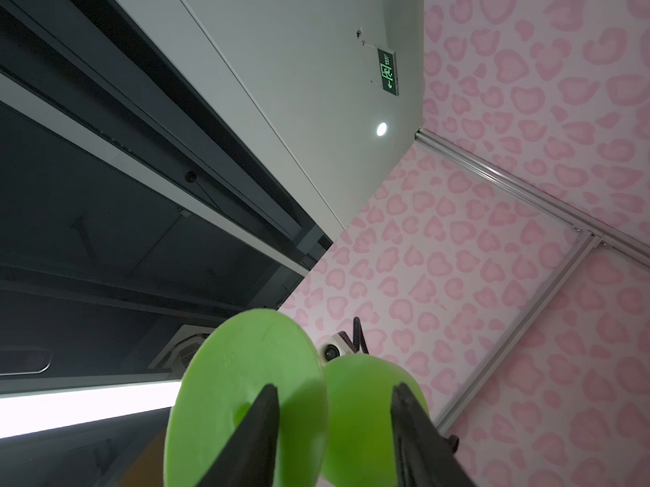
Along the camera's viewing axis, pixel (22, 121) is 66 in out.
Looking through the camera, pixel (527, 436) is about 24 in away.
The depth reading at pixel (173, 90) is 70 in.
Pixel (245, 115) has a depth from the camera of 67 in.
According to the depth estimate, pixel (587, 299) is 26 in from the camera.
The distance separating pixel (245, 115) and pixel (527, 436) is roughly 73 in.
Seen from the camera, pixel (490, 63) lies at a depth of 23 in.
